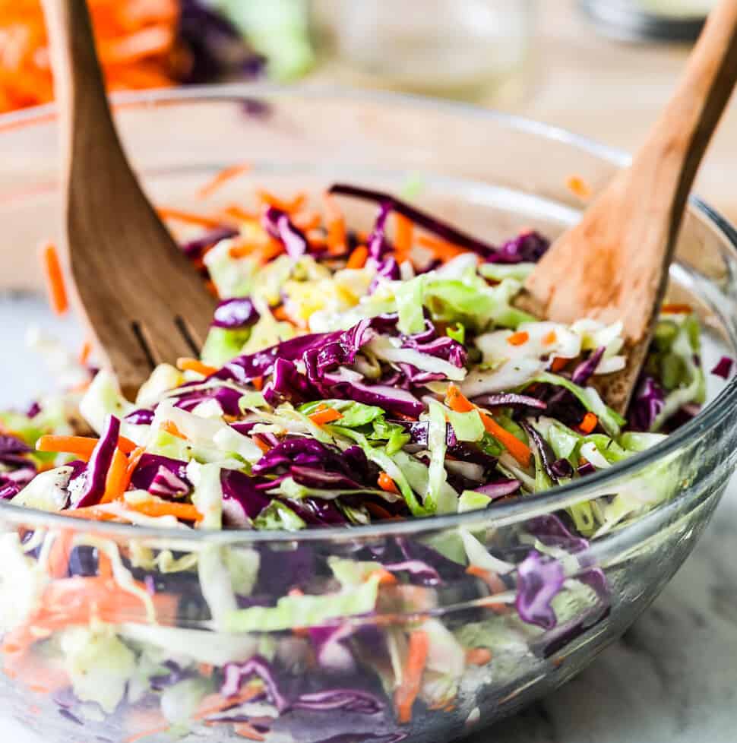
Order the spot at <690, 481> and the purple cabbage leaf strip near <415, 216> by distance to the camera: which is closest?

the spot at <690, 481>

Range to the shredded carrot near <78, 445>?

0.539 m

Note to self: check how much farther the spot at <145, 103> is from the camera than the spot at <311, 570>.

0.270 m

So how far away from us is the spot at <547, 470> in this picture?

0.542 m

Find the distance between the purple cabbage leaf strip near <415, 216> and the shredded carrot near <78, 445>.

0.214 m

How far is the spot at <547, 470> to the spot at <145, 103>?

0.291 m

